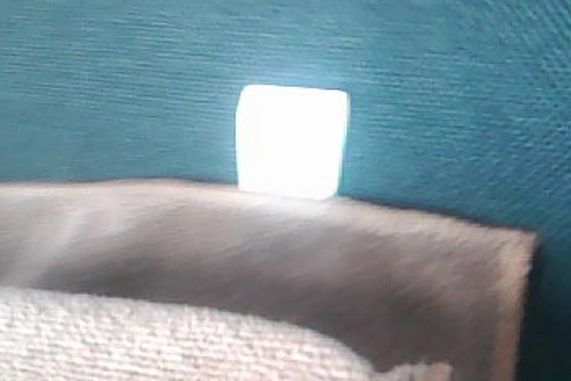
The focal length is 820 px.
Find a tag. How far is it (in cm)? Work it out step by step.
Pixel: (292, 139)
Edge pixels: (288, 197), (294, 88)
Apparent size = sqrt((294 - 288)**2 + (197 - 88)**2) = 109 px
Actual size ~ 2.6 cm
Distance = focal length * actual size / apparent size = 820 * 2.6 / 109 = 19.6 cm
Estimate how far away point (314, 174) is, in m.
0.19
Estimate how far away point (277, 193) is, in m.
0.19
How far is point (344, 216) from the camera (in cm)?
18.3
